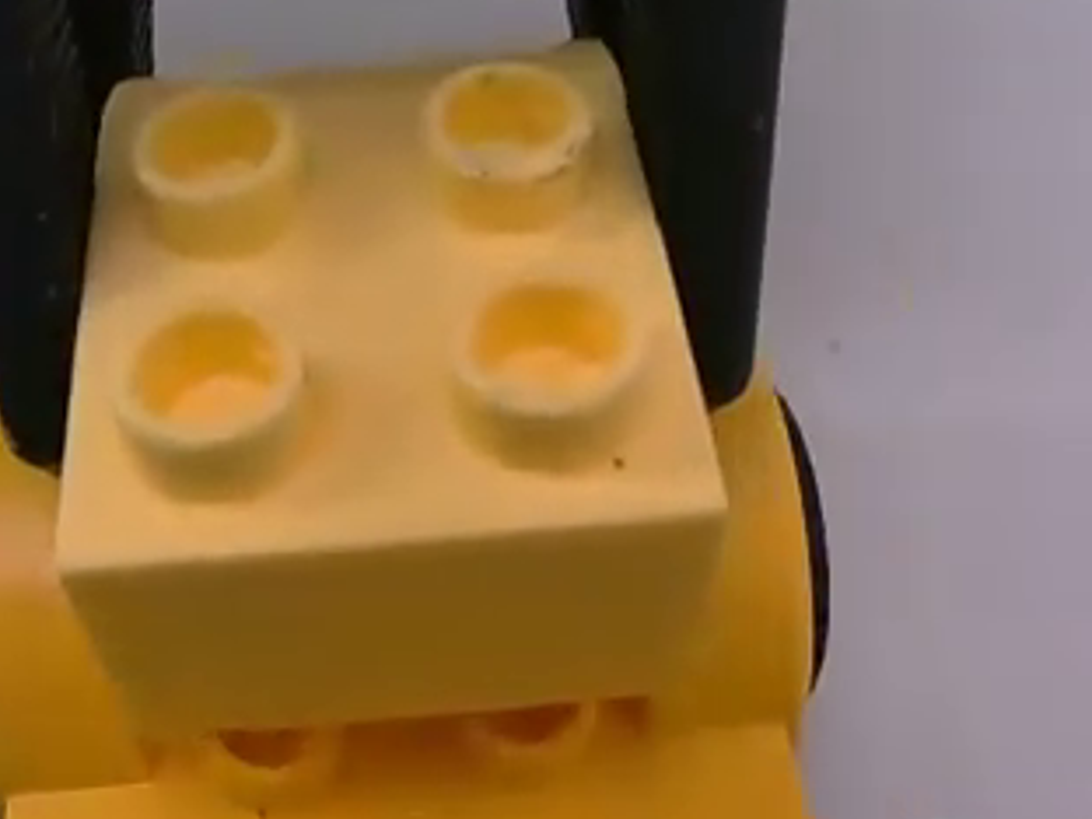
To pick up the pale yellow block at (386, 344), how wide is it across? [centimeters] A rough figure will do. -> About 3 centimeters, judging by the image.
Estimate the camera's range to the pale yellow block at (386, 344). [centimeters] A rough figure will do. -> About 7 centimeters.
